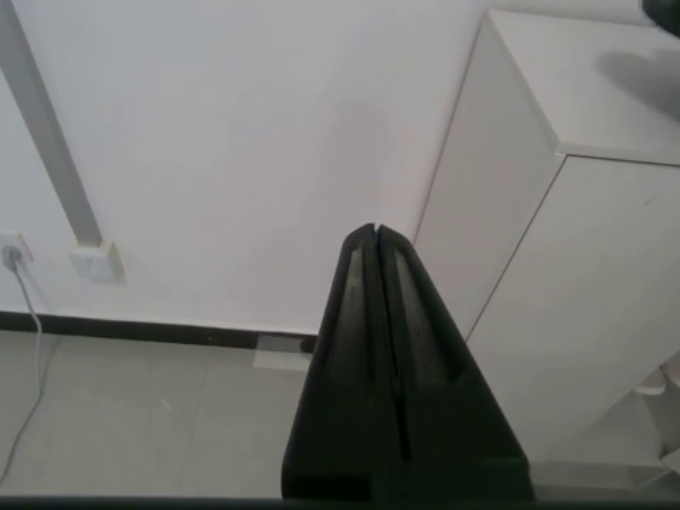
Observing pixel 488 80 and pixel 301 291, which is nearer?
pixel 488 80

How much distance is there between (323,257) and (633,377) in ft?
1.527

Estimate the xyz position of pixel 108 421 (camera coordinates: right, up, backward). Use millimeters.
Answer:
(-435, -312, -867)

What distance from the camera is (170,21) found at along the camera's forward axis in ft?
1.727

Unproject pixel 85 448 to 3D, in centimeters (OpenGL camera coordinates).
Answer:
(-46.0, -34.9, -83.3)

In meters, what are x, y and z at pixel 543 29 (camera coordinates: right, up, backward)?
(0.192, 0.214, -0.443)

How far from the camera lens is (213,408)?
0.899 m

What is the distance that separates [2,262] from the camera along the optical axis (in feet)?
2.678

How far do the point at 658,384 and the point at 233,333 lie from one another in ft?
2.376

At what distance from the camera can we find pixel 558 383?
21.72 inches

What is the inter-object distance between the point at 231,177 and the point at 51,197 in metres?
0.284

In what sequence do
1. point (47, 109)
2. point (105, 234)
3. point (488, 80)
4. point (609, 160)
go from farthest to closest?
point (105, 234)
point (47, 109)
point (488, 80)
point (609, 160)

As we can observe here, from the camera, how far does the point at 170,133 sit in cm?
62.3

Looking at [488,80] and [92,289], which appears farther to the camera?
[92,289]

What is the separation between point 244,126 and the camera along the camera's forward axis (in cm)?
61.4

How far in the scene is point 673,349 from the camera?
49.5cm

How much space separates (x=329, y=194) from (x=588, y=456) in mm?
628

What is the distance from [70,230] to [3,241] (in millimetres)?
133

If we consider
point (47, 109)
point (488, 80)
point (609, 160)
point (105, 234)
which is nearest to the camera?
point (609, 160)

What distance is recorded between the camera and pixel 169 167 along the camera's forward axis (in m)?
0.662

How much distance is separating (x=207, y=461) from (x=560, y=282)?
2.307 feet

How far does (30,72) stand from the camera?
1.859 ft
